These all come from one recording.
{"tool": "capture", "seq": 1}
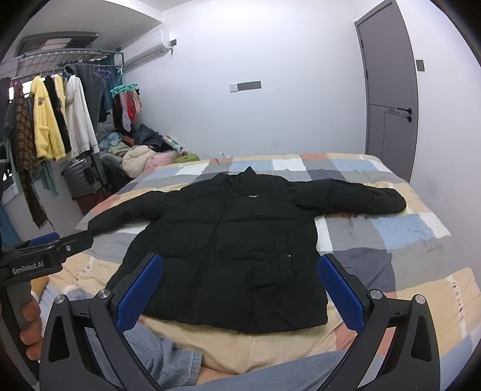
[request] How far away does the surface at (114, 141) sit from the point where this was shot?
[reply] Approximately 1.75m.
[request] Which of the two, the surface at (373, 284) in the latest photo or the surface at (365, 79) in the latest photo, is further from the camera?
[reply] The surface at (365, 79) in the latest photo.
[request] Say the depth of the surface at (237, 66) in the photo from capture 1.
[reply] Approximately 1.58m.
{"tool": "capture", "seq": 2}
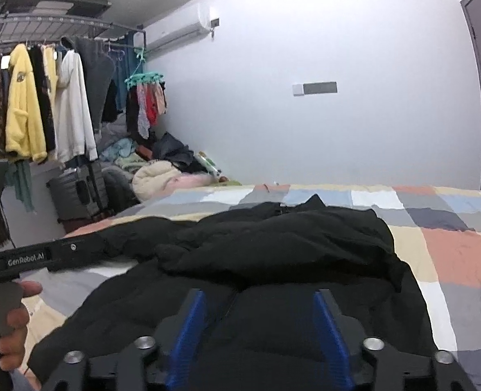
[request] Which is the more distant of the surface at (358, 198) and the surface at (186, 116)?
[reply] The surface at (186, 116).
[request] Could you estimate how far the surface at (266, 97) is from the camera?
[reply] Approximately 1.88m.
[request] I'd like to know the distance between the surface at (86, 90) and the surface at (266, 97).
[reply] Approximately 1.31m.
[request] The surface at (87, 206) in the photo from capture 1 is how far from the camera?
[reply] Approximately 1.70m.
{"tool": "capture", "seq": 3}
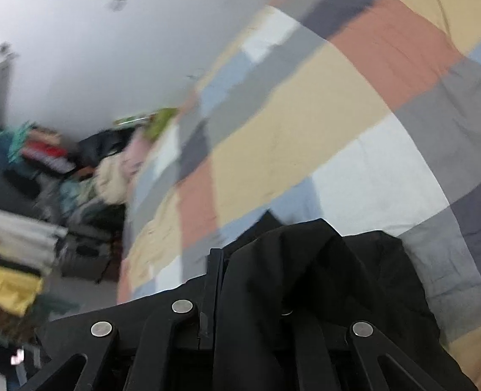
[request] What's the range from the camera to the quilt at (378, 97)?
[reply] Approximately 0.33m.
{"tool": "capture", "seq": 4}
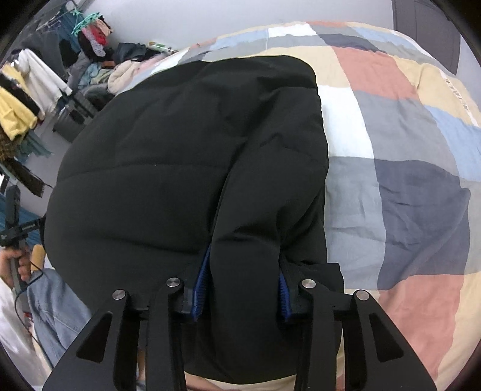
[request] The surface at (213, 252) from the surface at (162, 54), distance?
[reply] Approximately 2.05m.
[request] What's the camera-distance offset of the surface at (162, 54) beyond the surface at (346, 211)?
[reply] Approximately 1.12m.
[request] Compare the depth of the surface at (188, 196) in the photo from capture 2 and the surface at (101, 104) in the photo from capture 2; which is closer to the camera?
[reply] The surface at (188, 196) in the photo from capture 2.
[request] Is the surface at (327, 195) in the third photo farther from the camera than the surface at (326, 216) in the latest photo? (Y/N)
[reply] Y.
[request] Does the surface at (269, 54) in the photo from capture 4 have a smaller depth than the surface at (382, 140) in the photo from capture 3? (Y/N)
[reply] N.
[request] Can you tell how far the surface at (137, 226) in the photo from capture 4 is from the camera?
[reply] Approximately 0.12m.
